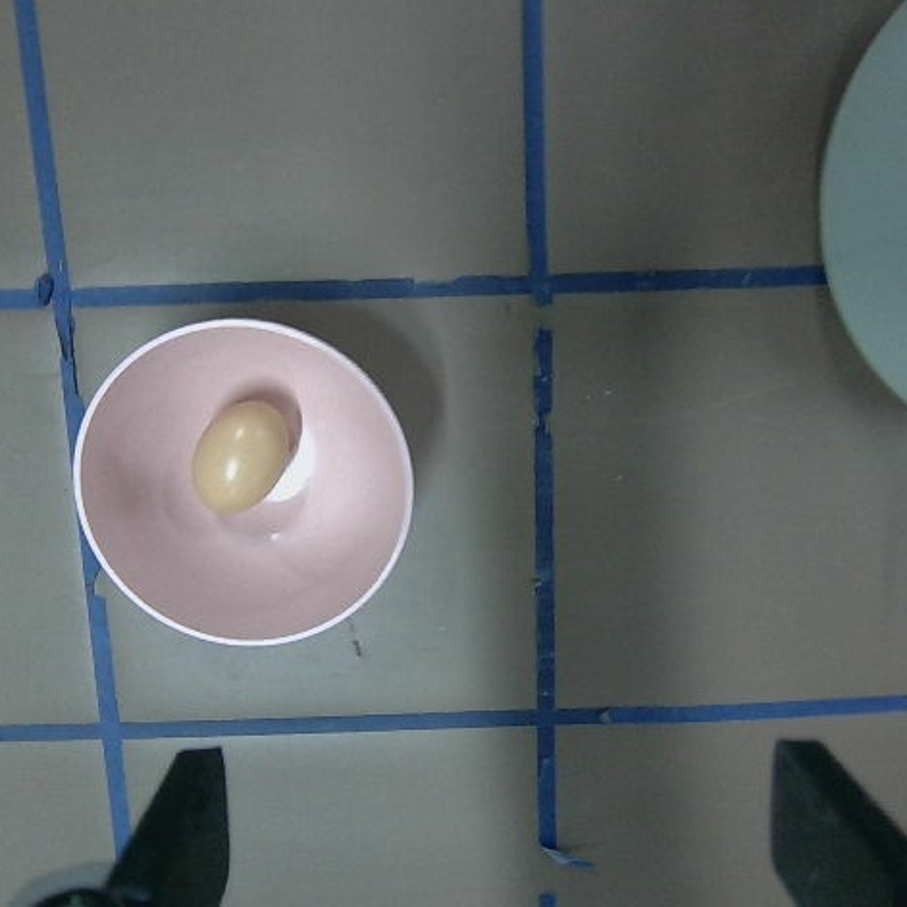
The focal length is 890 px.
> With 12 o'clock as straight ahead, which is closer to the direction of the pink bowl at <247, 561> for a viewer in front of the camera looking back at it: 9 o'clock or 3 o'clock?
3 o'clock
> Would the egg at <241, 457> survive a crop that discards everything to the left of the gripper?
no
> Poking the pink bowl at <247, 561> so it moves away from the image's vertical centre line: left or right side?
right
